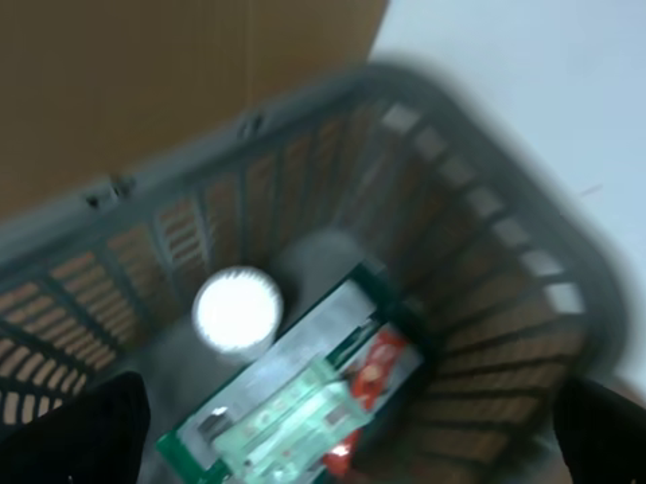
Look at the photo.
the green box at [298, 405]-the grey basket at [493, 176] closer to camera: the grey basket
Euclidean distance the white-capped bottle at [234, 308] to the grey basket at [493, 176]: 260mm
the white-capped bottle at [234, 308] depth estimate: 412mm
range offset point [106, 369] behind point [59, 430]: 380mm
